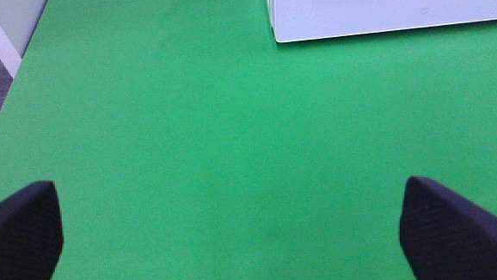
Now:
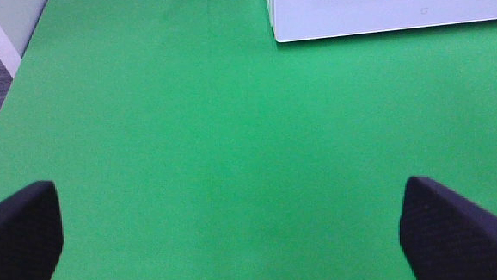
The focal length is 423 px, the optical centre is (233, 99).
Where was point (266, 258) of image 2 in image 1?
[266, 258]
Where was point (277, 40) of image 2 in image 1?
[277, 40]
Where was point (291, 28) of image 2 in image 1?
[292, 29]
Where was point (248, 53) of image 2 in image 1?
[249, 54]
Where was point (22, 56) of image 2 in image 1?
[23, 56]
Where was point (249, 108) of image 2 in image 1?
[250, 109]
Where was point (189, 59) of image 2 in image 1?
[189, 59]
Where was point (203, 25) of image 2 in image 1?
[203, 25]
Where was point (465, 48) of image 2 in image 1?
[465, 49]
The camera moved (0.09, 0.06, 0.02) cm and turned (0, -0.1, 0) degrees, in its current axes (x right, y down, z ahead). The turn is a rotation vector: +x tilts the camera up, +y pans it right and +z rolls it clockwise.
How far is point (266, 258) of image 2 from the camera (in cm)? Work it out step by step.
Same point in image 1: (266, 258)
Lens distortion: small
Without the rotation = (266, 258) rotated by (0, 0.1, 0) degrees = (267, 258)
Disparity in x = 267 - 266 = 1 px, too small to triangulate
Estimated depth ≈ 34.0 cm
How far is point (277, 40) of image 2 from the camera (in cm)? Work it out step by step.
Same point in image 1: (277, 40)
Lens distortion: small
Without the rotation = (277, 40) rotated by (0, 0.1, 0) degrees = (278, 40)
Disparity in x = 278 - 277 = 1 px, too small to triangulate
Estimated depth ≈ 49.6 cm
